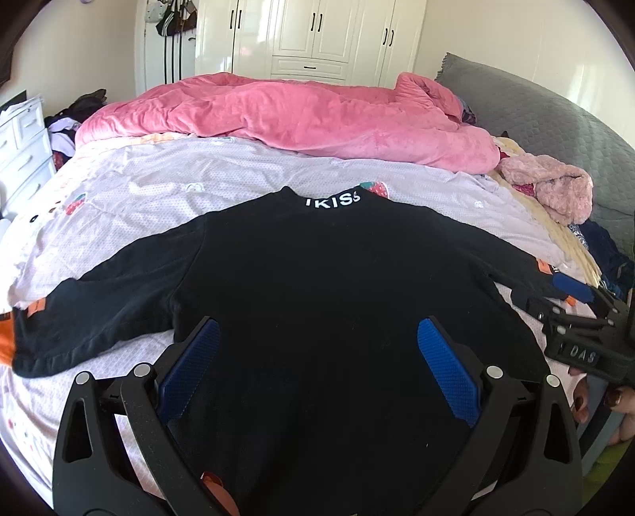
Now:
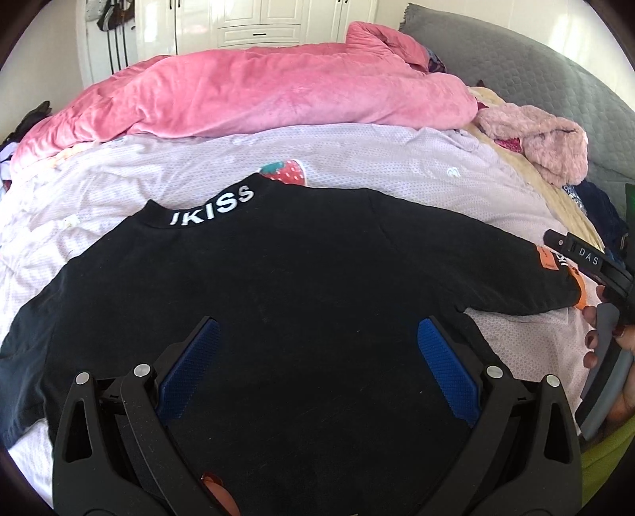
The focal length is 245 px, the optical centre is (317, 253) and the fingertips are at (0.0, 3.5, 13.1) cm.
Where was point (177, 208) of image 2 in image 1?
[306, 196]
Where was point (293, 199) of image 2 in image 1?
[386, 206]
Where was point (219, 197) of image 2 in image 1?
[341, 194]
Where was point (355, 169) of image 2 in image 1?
[417, 194]
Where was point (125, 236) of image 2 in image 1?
[269, 205]
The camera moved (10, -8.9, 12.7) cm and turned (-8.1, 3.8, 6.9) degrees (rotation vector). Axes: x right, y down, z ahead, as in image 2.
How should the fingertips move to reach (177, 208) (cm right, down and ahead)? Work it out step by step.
Same point in image 1: (306, 196)
Lens distortion: too large to triangulate
Estimated depth ≈ 24.3 cm
Right of the camera ≈ -15.9 cm
Down from the camera ≈ -5.1 cm
Offset = (right, down, depth) - fingertips = (-15.9, -5.1, 24.3) - (0.0, 3.5, 13.1) = (-15.9, -8.6, 11.2) cm
Between the fingers? no
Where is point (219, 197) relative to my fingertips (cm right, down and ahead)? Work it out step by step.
Same point in image 1: (341, 194)
Lens distortion: too large to triangulate
Estimated depth ≈ 23.7 cm
Right of the camera ≈ -10.2 cm
Down from the camera ≈ -5.9 cm
Offset = (right, down, depth) - fingertips = (-10.2, -5.9, 23.7) - (0.0, 3.5, 13.1) = (-10.2, -9.4, 10.6) cm
Between the fingers? no
